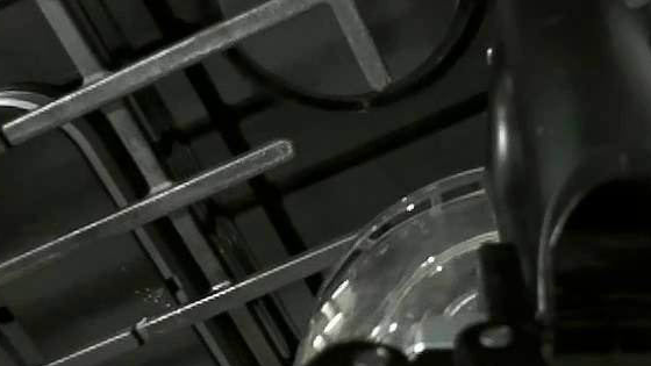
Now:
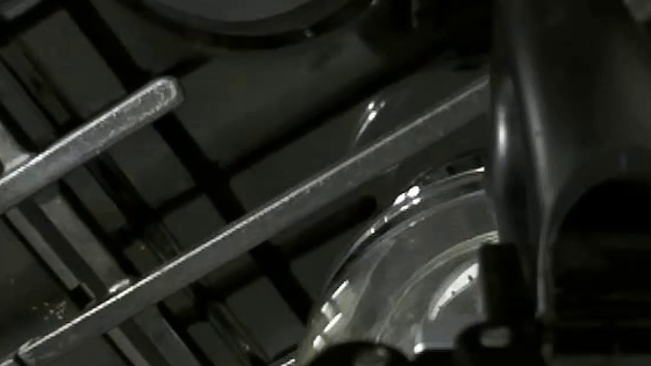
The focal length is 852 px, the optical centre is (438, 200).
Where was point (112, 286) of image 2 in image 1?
[216, 284]
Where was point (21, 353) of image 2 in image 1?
[138, 328]
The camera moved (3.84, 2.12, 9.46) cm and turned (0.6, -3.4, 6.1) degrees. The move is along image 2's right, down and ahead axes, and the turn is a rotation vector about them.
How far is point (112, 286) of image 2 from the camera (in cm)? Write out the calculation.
In image 1: (216, 284)
Lens distortion: small
Corrected for the turn = (216, 284) rotated by (-0.6, 3.4, -6.1) degrees = (279, 312)
Shift in x = 279 − 112 = 167 px
Pixels from centre = 279 − 438 = -159 px
Depth = (focal length × move right − pixels from centre × move ahead) ÷ shift = (852 × 3.84 − (-159) × 9.46) ÷ 167 = (3271.68 − (-1504.14)) ÷ 167 = 4775.82 ÷ 167 = 28.6 cm
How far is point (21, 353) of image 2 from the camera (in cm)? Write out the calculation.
In image 1: (138, 328)
Lens distortion: small
Corrected for the turn = (138, 328) rotated by (-0.6, 3.4, -6.1) degrees = (209, 363)
Shift in x = 209 − 21 = 188 px
Pixels from centre = 209 − 438 = -229 px
Depth = (focal length × move right − pixels from centre × move ahead) ÷ shift = (852 × 3.84 − (-229) × 9.46) ÷ 188 = (3271.68 − (-2166.34)) ÷ 188 = 5438.02 ÷ 188 = 28.9 cm
